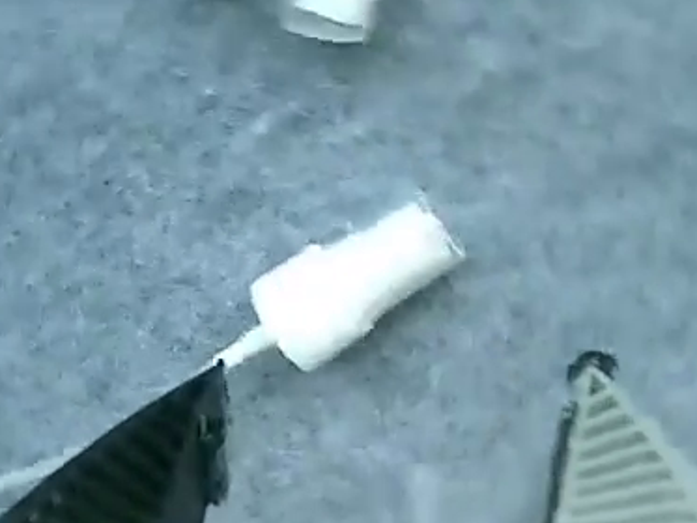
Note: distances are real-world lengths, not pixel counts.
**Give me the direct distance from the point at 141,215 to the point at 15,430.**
71 millimetres

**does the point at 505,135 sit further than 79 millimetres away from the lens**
yes

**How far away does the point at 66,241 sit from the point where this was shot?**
193 millimetres

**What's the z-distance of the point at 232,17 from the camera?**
172 millimetres

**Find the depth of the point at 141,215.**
188 millimetres

